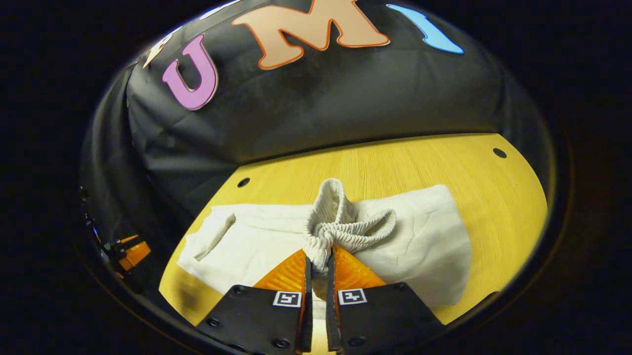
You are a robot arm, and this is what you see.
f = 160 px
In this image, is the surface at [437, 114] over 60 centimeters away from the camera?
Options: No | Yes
No
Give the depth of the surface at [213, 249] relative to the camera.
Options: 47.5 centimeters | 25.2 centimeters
25.2 centimeters
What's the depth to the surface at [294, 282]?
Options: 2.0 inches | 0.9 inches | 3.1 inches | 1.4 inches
3.1 inches
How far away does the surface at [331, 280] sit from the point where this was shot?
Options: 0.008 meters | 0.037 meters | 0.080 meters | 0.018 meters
0.080 meters
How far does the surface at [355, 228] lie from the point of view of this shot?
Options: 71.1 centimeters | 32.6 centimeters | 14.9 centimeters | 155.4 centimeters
14.9 centimeters
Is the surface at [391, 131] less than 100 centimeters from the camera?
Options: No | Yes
Yes
